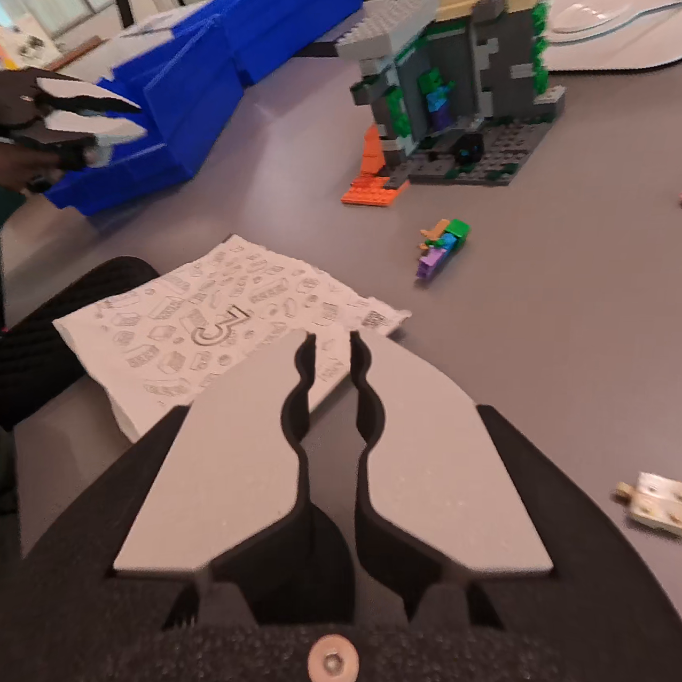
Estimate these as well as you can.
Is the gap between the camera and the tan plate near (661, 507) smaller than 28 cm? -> yes
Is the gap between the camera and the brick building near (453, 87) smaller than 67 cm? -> yes
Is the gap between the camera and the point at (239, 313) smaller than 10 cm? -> no
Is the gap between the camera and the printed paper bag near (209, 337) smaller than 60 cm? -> yes
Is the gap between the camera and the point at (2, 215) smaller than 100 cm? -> yes
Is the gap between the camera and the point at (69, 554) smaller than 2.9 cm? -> no
